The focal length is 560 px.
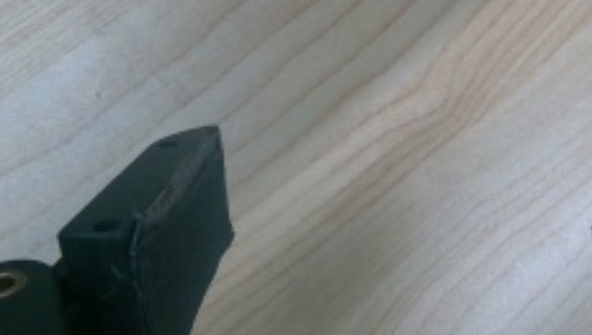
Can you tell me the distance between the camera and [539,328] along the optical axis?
5.87 inches

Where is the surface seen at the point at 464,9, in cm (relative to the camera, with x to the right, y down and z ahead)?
(5.1, -4.8, 16.5)

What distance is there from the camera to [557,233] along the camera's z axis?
154mm

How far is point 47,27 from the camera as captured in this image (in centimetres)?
16.2

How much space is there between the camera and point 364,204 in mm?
155

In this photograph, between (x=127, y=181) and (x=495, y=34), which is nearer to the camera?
(x=127, y=181)

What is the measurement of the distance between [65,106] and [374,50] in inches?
3.36

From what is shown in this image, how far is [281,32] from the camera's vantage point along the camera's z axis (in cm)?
16.3

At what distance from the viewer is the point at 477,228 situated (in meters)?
0.154

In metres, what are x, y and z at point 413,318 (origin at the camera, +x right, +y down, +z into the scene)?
(0.032, 0.041, 0.150)

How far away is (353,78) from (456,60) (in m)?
0.032

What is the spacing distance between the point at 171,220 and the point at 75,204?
7.6cm

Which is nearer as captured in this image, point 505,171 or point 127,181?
point 127,181

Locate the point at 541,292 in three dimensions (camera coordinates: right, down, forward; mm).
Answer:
(70, 36, 151)

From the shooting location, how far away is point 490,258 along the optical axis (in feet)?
0.500

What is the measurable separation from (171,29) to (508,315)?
0.406ft

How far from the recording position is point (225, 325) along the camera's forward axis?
0.149 meters

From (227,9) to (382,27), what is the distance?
4.5cm

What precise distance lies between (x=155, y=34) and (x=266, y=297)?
7.8 cm

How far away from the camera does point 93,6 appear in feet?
0.537
